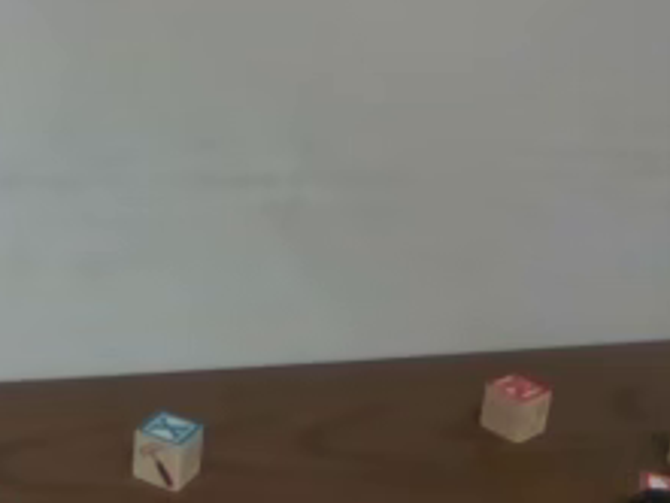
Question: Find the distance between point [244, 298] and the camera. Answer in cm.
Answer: Estimated at 70.1 cm.

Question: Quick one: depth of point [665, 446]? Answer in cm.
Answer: Maybe 69.4 cm.

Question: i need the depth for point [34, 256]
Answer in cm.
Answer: Around 62.9 cm.

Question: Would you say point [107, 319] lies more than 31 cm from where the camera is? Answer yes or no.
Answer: Yes.

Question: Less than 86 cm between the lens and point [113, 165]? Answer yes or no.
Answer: Yes.

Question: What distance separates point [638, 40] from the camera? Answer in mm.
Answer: Depth: 758 mm.

